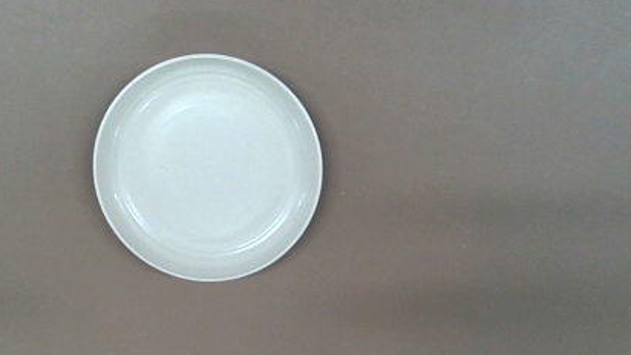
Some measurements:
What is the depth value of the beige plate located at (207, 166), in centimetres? 53.5 cm
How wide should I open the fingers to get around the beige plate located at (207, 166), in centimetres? 19.9 cm
